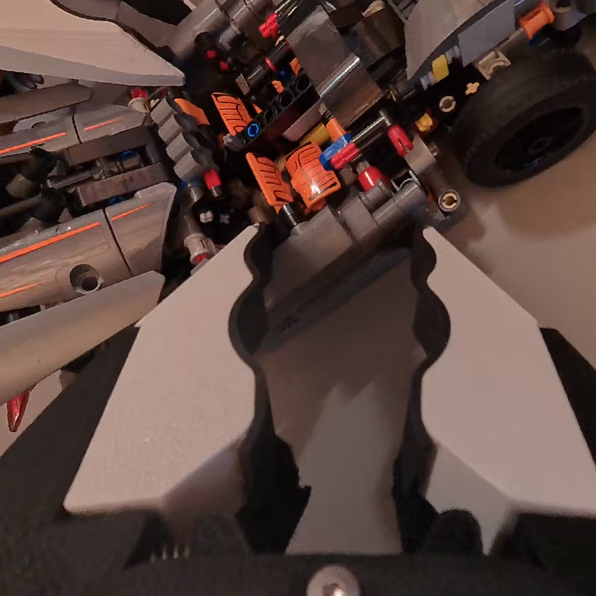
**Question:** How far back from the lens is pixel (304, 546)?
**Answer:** 18.9 cm

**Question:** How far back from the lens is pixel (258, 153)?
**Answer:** 16.2 cm

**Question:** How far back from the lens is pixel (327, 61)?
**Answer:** 13.7 cm

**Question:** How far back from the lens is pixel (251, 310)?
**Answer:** 10.3 cm

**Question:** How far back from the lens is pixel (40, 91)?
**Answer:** 17.4 cm

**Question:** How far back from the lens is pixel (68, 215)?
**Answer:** 15.4 cm

